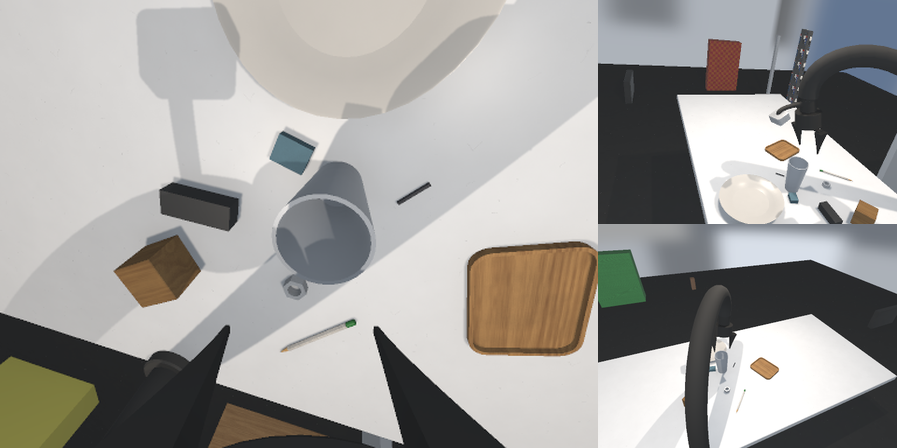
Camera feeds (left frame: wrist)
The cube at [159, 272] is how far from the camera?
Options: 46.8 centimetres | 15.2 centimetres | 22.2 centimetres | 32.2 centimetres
32.2 centimetres
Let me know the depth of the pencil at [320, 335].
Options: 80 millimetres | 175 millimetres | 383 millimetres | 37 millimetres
383 millimetres
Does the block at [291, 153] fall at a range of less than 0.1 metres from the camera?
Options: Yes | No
No
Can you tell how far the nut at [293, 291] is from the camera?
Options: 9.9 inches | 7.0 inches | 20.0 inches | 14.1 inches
14.1 inches
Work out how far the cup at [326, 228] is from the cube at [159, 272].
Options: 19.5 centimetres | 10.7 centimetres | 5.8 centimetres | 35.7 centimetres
19.5 centimetres
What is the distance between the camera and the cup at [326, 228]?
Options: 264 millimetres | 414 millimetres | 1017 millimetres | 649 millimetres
264 millimetres
